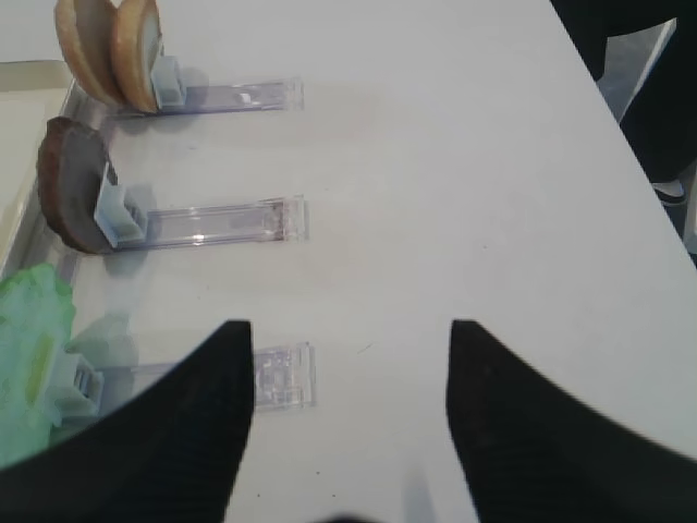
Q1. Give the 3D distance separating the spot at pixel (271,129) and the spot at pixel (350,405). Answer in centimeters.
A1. 25.4 cm

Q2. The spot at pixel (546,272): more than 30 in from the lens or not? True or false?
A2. false

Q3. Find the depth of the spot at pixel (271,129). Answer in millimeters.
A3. 465 mm

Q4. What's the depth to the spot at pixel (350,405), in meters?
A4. 0.321 m

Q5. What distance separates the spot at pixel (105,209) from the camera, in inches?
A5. 14.1 in

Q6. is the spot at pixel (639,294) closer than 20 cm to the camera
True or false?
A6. false

